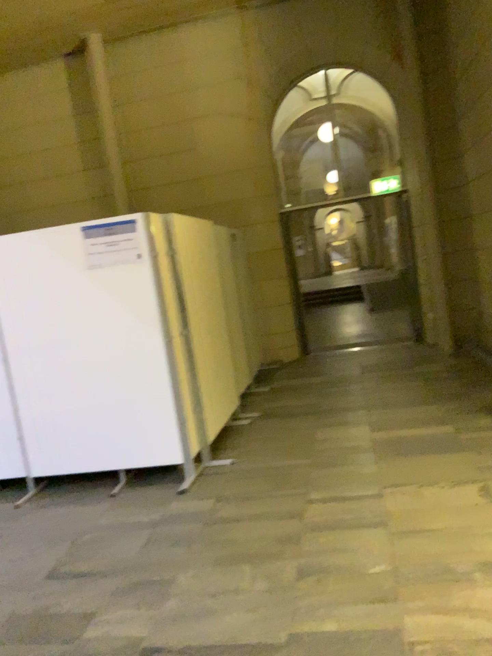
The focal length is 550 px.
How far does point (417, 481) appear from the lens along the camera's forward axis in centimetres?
331

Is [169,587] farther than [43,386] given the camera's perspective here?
No

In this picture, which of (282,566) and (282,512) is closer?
(282,566)

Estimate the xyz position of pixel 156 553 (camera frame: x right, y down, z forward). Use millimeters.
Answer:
(-478, 1257, 2957)

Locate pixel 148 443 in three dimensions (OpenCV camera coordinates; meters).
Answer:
(-0.70, 0.89, 3.97)

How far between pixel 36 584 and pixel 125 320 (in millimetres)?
1732

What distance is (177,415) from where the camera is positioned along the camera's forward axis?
3.93m

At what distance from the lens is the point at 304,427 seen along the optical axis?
4.68 m

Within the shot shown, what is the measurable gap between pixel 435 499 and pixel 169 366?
193 centimetres

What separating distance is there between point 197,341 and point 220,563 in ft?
6.35

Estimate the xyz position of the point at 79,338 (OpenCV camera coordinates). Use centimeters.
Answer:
(-119, 13, 394)

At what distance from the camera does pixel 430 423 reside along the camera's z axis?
4.31 metres

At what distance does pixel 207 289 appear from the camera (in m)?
4.72

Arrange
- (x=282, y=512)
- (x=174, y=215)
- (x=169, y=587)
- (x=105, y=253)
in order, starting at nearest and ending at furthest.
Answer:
(x=169, y=587)
(x=282, y=512)
(x=105, y=253)
(x=174, y=215)

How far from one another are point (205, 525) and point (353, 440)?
147 cm

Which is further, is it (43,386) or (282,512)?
(43,386)

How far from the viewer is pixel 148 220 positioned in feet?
12.7

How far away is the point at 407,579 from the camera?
2.38 m

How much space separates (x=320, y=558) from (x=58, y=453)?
2274mm

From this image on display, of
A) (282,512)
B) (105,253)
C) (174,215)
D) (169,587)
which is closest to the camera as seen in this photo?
(169,587)

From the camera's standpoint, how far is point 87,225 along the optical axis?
3.78 metres

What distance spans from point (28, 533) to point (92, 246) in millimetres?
1914

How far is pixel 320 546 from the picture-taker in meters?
2.77
